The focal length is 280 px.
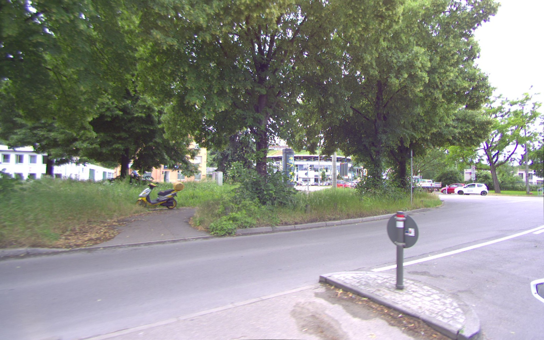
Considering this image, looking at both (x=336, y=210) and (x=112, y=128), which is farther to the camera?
(x=112, y=128)

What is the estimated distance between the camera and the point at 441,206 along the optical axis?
1512 cm

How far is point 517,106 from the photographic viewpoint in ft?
118

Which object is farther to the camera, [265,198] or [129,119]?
[129,119]

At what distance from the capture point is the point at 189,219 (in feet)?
30.7

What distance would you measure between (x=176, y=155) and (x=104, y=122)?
602 centimetres

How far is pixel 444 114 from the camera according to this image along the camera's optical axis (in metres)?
17.3

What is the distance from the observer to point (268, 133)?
37.8 ft

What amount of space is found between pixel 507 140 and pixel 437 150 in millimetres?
12406

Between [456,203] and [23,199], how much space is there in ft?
66.1

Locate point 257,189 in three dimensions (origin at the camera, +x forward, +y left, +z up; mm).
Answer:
(10247, 612, -607)

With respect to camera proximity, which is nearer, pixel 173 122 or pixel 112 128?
pixel 173 122

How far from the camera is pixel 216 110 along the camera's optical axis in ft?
28.9

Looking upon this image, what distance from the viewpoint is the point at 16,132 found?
64.4 feet

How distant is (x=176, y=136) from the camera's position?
13697 mm

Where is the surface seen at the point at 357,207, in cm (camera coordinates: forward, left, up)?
(1110, -333, -135)

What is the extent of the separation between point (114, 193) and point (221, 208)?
642 centimetres

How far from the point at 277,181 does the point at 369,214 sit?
3.98 metres

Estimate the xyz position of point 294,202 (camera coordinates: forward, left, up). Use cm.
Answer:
(1069, -78, -113)

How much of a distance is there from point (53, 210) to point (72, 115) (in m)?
5.62

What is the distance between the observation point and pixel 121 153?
20.4 m

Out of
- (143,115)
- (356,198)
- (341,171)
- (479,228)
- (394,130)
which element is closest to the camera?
(479,228)

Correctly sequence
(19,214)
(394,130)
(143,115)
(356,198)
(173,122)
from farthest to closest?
(143,115)
(394,130)
(173,122)
(356,198)
(19,214)
